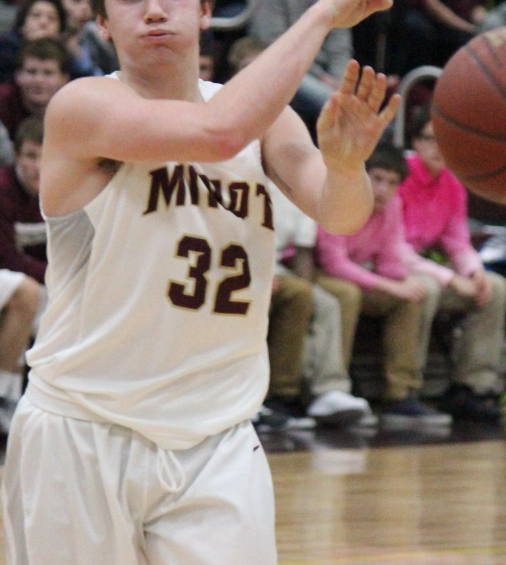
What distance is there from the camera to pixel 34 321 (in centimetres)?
1448

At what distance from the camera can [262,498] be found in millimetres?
5332

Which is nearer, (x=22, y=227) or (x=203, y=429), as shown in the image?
(x=203, y=429)

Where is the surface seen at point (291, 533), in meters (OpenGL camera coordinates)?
(0.13, -0.82, -10.46)

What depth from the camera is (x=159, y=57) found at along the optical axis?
540 cm

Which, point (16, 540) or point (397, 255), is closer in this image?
point (16, 540)

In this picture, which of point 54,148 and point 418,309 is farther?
point 418,309

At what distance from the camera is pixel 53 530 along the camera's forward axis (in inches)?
208

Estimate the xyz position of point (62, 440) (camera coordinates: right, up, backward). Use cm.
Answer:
(-32, -26, -533)

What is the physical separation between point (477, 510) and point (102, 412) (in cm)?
641

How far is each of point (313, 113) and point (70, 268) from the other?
42.6 feet

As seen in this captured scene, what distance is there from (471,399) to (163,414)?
39.9ft

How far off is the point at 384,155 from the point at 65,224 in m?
10.6

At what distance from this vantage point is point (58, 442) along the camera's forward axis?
5338 mm

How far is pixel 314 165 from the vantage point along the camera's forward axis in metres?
5.58

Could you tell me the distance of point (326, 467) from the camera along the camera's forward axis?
13327mm

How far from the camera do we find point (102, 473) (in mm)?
5255

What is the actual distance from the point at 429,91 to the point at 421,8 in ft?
2.13

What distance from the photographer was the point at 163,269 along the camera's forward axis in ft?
17.4

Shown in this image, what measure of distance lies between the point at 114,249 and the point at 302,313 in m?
10.3

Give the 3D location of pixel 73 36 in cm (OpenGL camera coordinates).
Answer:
(-95, 130, -1676)
